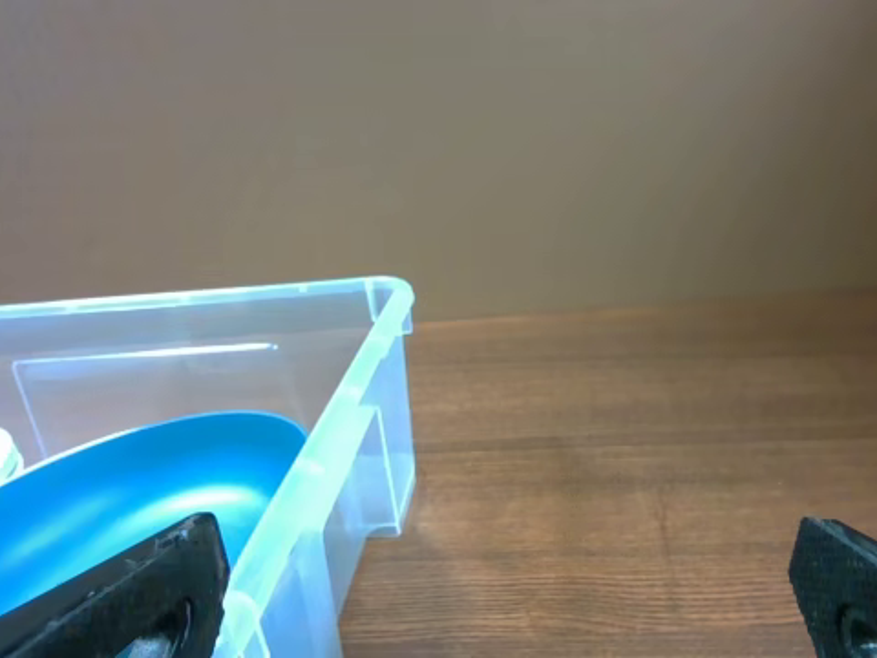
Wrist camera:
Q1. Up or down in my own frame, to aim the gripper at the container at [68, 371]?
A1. Move down.

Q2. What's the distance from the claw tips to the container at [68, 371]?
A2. It measures 44.1 cm.

